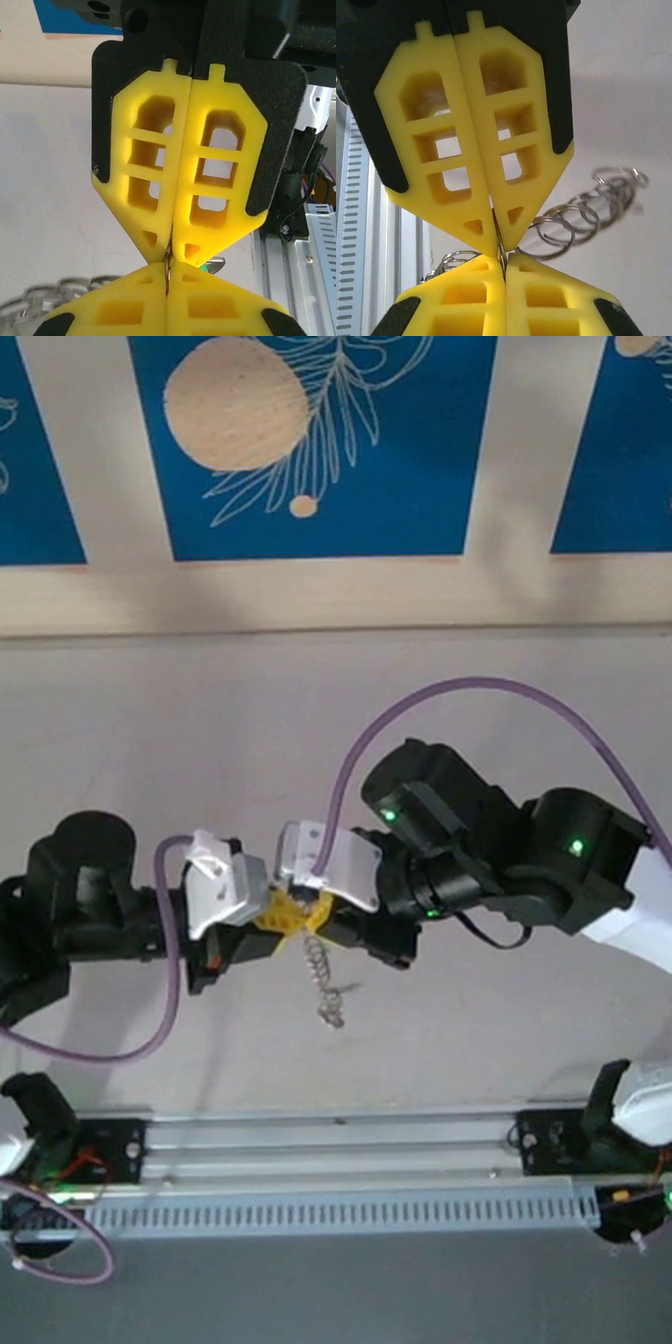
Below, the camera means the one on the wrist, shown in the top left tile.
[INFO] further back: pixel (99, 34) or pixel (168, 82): pixel (99, 34)
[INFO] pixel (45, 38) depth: 28.5 inches
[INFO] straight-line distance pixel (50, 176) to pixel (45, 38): 15.2 inches
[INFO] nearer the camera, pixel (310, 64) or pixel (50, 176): pixel (310, 64)
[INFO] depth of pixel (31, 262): 16.9 inches
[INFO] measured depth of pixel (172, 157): 3.1 inches
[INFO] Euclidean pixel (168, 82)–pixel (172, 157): 0.8 inches
